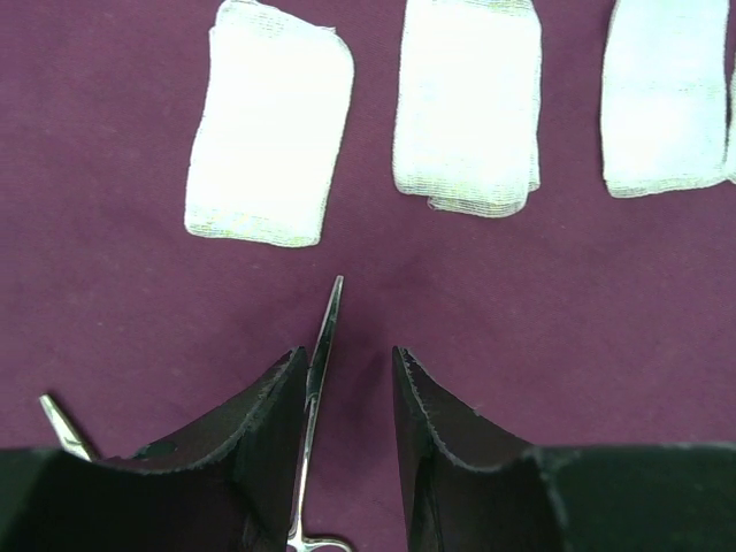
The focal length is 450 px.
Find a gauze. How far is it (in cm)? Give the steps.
Pixel: (269, 135)
Edge pixels: (203, 115), (340, 135)
Apparent size = sqrt((340 - 203)**2 + (135 - 115)**2) = 138 px
Physical size ~ 4.7 cm
Distance = focal length * physical size / apparent size = 450 * 4.7 / 138 = 15.3 cm
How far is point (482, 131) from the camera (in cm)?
15.5
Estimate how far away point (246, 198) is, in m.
0.153
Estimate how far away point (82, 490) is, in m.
0.035
